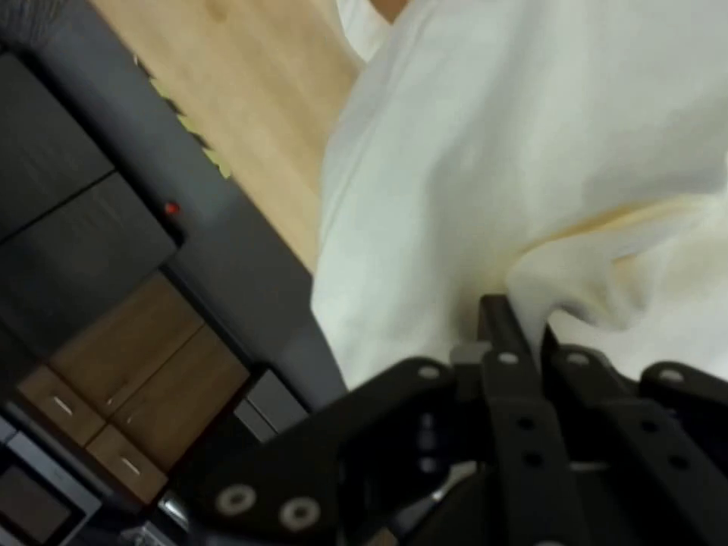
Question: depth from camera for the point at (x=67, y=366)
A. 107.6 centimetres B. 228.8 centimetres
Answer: B

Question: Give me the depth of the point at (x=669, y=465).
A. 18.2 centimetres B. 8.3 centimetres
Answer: B

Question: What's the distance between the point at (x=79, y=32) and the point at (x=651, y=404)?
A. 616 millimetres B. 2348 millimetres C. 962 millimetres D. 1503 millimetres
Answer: B

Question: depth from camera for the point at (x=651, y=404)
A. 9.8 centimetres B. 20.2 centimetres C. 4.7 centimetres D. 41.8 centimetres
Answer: A

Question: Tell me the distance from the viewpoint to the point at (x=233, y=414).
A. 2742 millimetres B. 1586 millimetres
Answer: A

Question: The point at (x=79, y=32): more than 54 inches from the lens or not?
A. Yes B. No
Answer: A

